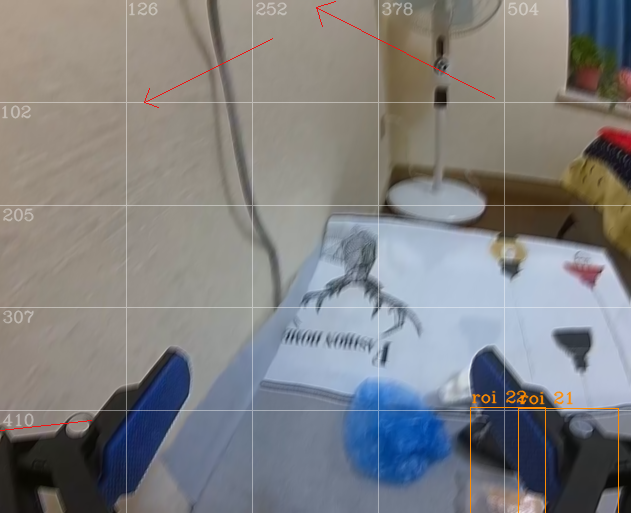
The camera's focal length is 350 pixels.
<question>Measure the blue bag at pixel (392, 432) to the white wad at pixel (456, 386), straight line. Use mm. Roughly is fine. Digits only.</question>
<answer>76</answer>
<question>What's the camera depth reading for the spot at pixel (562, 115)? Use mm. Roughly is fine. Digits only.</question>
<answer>1175</answer>
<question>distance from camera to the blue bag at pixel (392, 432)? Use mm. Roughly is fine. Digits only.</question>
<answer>274</answer>
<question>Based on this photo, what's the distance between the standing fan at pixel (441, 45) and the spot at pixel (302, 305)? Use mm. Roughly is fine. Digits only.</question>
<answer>1068</answer>
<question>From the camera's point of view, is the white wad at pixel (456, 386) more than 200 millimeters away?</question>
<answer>Yes.</answer>
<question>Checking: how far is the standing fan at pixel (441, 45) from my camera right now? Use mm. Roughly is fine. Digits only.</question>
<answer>1008</answer>
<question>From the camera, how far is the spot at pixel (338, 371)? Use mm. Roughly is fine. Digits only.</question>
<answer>355</answer>
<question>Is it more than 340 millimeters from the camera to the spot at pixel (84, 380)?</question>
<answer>No.</answer>
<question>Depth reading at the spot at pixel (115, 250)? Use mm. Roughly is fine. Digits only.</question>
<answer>172</answer>
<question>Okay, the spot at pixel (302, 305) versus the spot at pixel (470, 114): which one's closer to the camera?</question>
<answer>spot at pixel (302, 305)</answer>
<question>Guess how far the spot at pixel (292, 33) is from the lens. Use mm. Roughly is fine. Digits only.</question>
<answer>352</answer>
